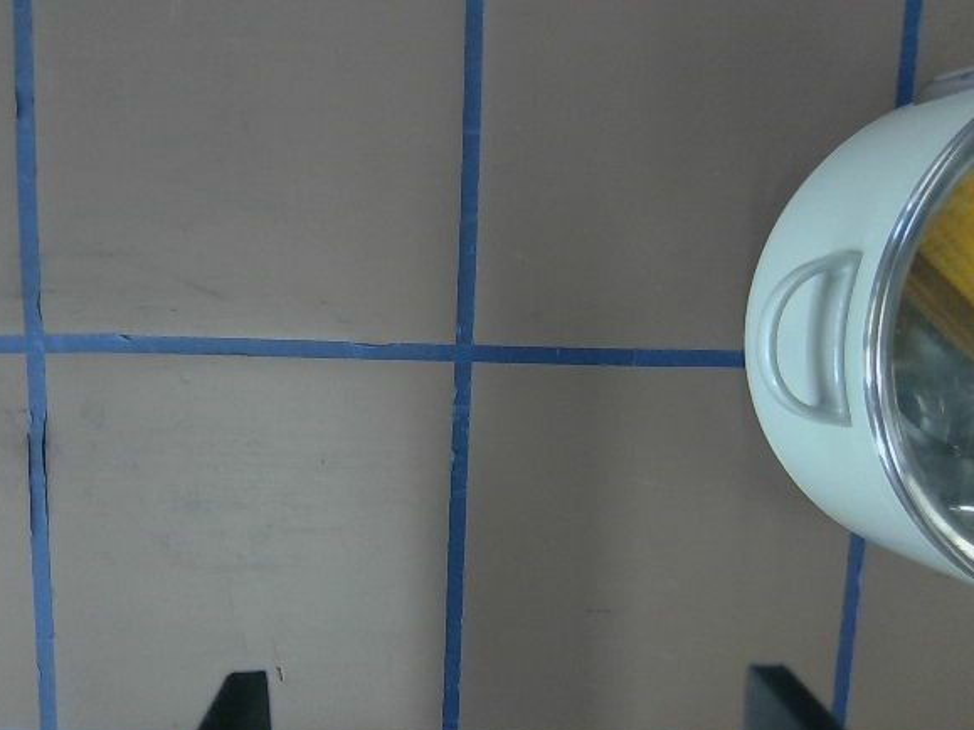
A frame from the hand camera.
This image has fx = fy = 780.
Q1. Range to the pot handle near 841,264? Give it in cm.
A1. 32.5

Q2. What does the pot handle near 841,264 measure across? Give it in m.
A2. 0.035

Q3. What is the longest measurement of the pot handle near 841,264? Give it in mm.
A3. 65

